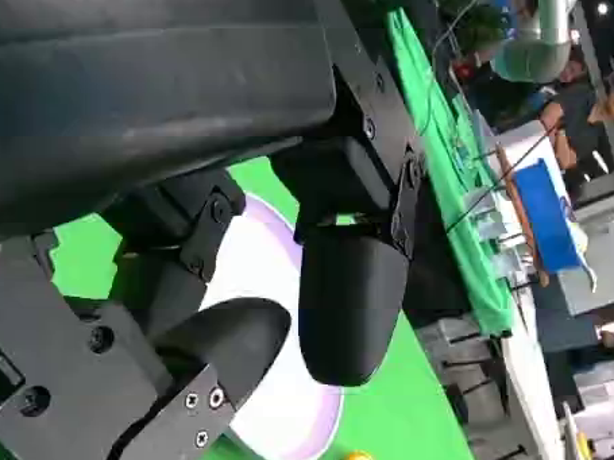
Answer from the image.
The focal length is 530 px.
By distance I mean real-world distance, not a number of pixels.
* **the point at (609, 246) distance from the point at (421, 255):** 76 cm
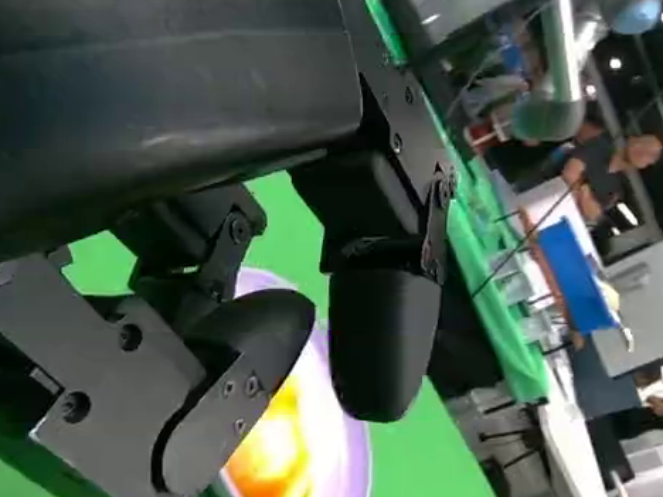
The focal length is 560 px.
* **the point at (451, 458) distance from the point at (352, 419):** 29 cm
